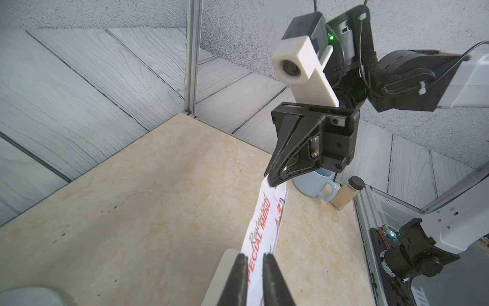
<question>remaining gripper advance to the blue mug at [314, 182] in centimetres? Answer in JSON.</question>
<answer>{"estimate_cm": 36.0}</answer>
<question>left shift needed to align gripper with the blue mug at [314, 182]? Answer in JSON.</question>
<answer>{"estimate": false}</answer>
